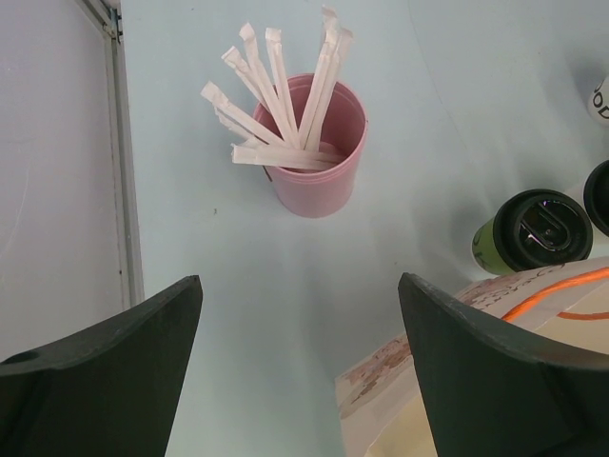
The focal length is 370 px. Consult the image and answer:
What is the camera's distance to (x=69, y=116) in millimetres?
477

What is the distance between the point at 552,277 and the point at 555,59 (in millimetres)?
434

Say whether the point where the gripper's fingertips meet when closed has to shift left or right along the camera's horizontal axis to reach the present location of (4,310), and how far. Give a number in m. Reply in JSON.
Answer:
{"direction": "left", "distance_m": 0.273}

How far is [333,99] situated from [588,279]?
0.262 metres

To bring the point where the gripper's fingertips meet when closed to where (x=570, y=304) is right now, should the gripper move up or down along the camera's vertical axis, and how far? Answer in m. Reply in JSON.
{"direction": "down", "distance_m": 0.022}

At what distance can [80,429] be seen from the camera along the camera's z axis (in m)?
0.068

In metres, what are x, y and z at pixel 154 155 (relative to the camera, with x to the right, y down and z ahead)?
(-0.212, -0.105, 0.513)

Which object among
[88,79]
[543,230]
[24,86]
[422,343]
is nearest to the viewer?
[422,343]

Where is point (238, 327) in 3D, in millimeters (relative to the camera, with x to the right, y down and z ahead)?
(-86, 118, 460)

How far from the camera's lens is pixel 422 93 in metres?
0.511

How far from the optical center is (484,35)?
0.525 meters

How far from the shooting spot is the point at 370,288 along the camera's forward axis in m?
0.461

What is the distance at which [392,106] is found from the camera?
1.671 feet

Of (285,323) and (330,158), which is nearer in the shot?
(330,158)

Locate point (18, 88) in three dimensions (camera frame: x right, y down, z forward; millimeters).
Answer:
(-312, -155, 397)

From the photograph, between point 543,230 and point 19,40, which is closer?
point 543,230

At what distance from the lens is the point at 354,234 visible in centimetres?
47.6

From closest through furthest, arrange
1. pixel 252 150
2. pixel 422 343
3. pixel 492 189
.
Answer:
pixel 422 343 < pixel 252 150 < pixel 492 189

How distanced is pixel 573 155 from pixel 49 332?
656 mm

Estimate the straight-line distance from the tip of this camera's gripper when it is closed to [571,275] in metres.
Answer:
0.172

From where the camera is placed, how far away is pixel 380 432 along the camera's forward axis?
193mm

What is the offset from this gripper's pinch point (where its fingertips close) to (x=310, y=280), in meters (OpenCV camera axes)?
(0.005, 0.044, 0.318)

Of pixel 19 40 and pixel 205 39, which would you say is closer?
pixel 19 40

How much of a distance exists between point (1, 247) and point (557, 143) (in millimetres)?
644

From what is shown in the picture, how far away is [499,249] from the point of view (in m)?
0.367

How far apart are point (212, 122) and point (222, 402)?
366 mm

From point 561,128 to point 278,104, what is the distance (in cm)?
39.2
